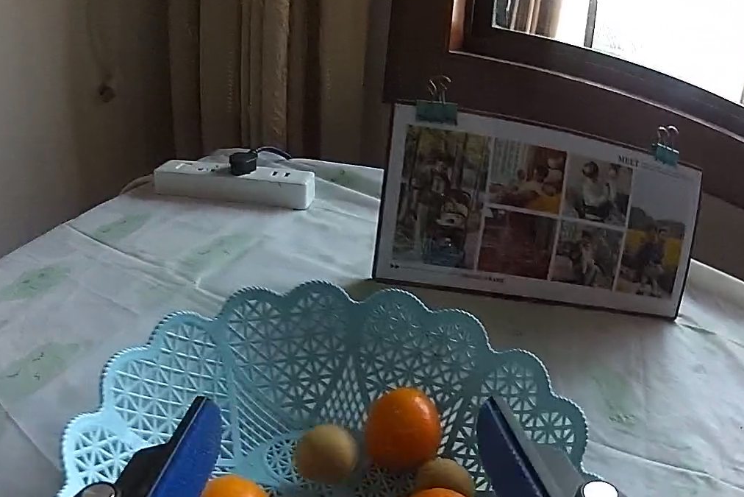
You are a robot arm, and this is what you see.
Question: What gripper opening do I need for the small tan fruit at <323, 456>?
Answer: Roughly 0.029 metres

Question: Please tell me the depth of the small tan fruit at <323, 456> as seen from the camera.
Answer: Roughly 0.187 metres

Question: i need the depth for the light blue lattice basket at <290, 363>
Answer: Roughly 0.244 metres

